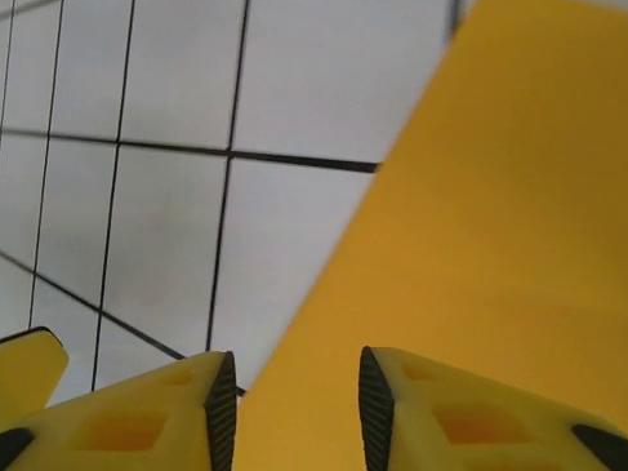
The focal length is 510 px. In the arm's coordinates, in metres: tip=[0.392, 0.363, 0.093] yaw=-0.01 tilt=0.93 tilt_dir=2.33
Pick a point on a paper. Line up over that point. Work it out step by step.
Paper: pixel (520, 196)
Where the gripper would land: (477, 330)
Error right in the image ~ 0.016 m
Error up in the image ~ 0.038 m
Image right, in the arm's axes = (cos(yaw), sin(yaw)) = (cos(-0.01), sin(-0.01)) = (1.000, -0.010)
Image up, in the arm's axes = (-sin(yaw), cos(yaw)) = (0.010, 1.000)
Move = error right * image right + error up * image up = 0.016 * (1.000, -0.010) + 0.038 * (0.010, 1.000) = (0.016, 0.038) m
Goal = tip + move = (0.392, 0.363) + (0.016, 0.038) = (0.408, 0.401) m
Length of the move = sqrt(0.016**2 + 0.038**2) = 0.041 m
Lined up before the move (within 0.02 m)? 0.041 >= 0.02, so no
